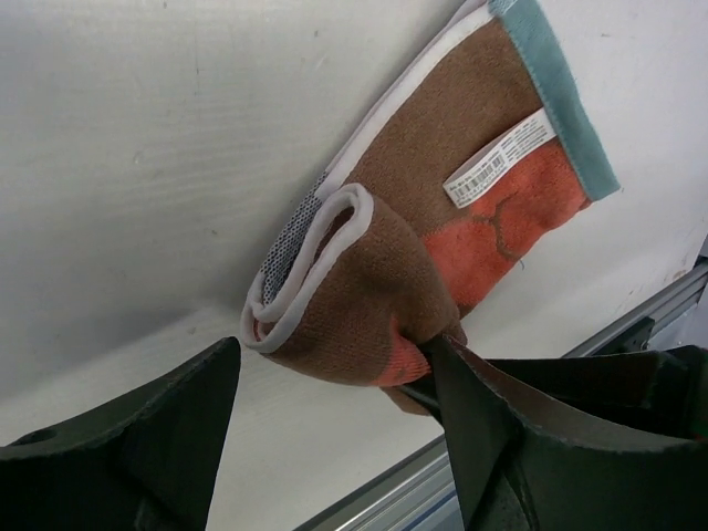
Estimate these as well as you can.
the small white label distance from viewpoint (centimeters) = 20.0
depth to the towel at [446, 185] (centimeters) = 19.6
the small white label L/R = right
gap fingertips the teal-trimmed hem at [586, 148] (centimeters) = 17.7
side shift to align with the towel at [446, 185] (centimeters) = 4.7 to the right
